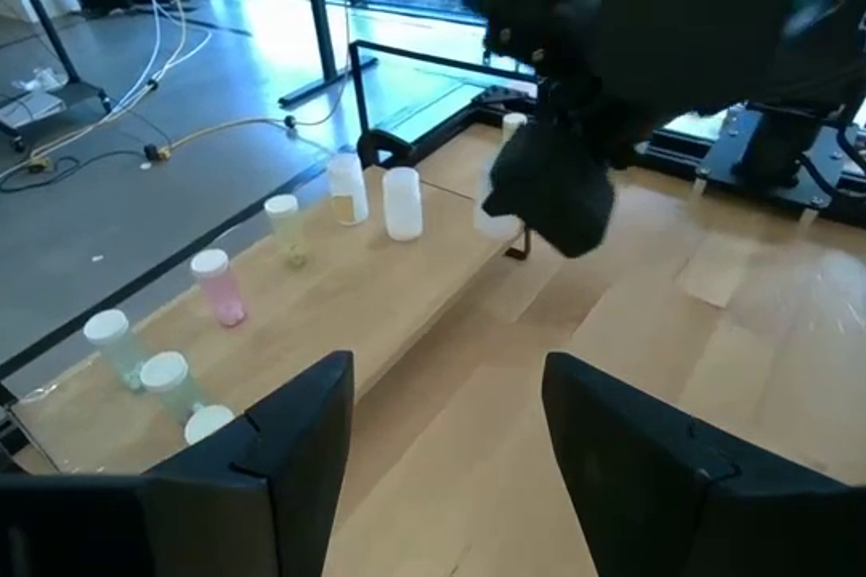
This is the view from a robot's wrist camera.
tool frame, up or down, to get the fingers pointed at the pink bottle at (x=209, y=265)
down
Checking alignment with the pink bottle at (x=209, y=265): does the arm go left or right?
left
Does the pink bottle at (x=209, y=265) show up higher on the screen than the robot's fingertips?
yes
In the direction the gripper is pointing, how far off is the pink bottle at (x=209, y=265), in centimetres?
26.8 cm
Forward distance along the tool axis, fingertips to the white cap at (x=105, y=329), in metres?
0.214 m
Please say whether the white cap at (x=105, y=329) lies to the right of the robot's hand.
no
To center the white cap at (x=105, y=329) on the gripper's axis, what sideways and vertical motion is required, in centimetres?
left: 20.6 cm and down: 8.3 cm
